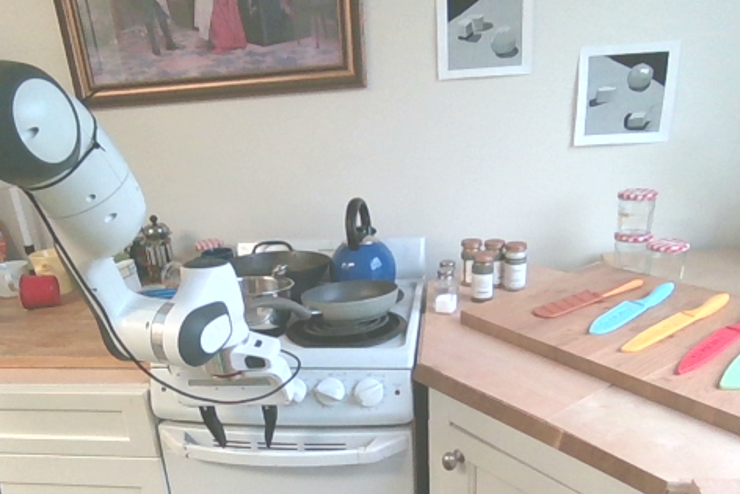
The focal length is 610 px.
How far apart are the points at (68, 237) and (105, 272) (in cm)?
13.4
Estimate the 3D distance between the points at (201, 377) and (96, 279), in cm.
26.2
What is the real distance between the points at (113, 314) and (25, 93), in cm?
40.6
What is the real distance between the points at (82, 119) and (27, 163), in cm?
14.2
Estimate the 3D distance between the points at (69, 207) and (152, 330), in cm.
23.5
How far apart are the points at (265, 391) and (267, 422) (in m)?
0.07
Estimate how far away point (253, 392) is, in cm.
100.8
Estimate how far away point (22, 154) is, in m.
0.51
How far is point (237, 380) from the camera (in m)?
1.00
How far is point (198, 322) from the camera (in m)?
0.84
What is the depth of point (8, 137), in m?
0.49
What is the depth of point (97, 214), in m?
0.67
